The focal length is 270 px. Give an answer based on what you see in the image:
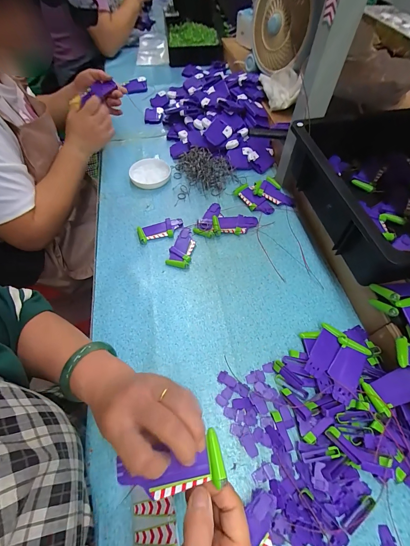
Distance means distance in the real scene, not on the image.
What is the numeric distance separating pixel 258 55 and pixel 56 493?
944 mm

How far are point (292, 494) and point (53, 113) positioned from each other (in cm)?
94.3

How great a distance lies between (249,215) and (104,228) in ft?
0.97

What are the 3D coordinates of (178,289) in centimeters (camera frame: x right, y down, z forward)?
(-4.6, 3.0, 46.3)

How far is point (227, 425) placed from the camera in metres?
0.35

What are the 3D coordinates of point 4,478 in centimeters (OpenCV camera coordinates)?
(-13.9, 14.3, 18.0)

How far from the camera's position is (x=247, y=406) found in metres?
0.36

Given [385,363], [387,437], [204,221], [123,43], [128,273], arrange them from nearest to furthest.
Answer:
[387,437], [385,363], [128,273], [204,221], [123,43]

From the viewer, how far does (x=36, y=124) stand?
580 millimetres

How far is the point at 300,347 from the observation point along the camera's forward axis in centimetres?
40.7

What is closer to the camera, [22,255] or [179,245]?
[179,245]

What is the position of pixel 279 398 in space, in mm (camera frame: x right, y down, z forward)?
(101, 171, 366)

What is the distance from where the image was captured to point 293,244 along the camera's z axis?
20.45 inches

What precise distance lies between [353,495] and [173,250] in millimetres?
422

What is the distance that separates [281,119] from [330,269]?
41.1 centimetres

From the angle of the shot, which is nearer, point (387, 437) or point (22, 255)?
point (387, 437)

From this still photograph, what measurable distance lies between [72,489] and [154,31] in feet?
5.13

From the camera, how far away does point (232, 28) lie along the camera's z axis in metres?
1.22

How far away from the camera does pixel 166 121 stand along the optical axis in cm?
75.1

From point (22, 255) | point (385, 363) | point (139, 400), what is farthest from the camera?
point (22, 255)

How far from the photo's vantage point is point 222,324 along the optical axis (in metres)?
0.43

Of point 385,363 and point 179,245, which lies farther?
point 179,245

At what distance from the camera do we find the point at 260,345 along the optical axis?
1.350 feet
